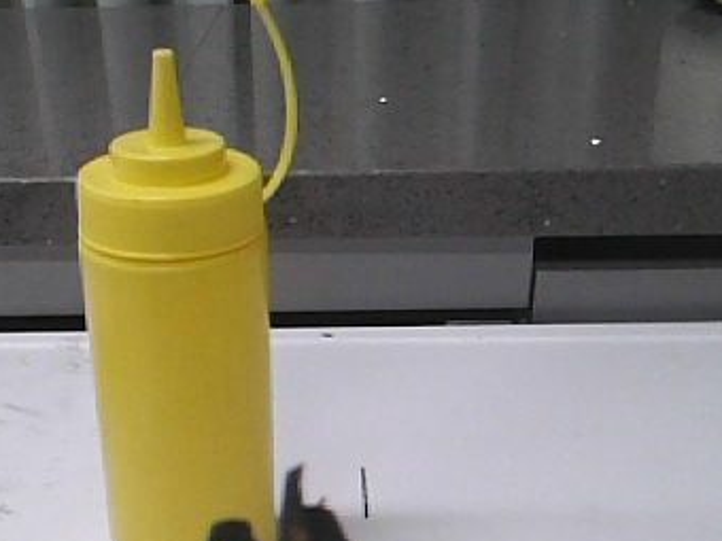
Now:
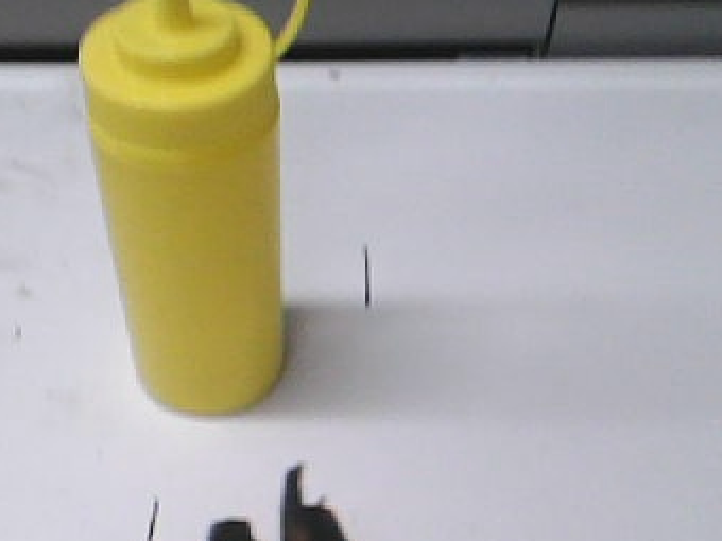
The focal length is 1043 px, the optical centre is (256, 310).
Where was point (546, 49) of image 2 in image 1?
[530, 314]
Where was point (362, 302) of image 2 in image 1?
[360, 514]
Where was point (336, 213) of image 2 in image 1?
[335, 437]
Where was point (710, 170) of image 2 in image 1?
[714, 399]
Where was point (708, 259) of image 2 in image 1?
out of view
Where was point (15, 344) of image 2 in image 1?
out of view
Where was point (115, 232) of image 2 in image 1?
[101, 367]
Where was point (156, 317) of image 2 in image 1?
[140, 471]
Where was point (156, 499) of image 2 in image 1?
out of view
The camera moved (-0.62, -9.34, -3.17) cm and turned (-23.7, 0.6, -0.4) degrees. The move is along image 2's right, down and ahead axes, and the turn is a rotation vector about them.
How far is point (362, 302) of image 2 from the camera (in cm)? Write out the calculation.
In image 1: (360, 514)
Lens distortion: small
Corrected for the turn = (360, 514) rotated by (23.7, -0.6, 0.4) degrees = (349, 77)
Shift in y = 77 - 302 = -225 px
Pixels from centre = 77 - 310 = -233 px
Depth = (focal length * move down - pixels from centre * move ahead) / shift = (1043 * (-9.34) - (-233) * (-3.17)) / (-225) = (-9741.62 - 738.61) / (-225) = -10480.23 / (-225) = 46.6 cm
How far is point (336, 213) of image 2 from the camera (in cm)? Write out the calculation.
In image 1: (335, 437)
Lens distortion: small
Corrected for the turn = (335, 437) rotated by (23.7, -0.6, 0.4) degrees = (327, -3)
Shift in y = -3 - 213 = -216 px
Pixels from centre = -3 - 310 = -313 px
Depth = (focal length * move down - pixels from centre * move ahead) / shift = (1043 * (-9.34) - (-313) * (-3.17)) / (-216) = (-9741.62 - 992.21) / (-216) = -10733.83 / (-216) = 49.7 cm
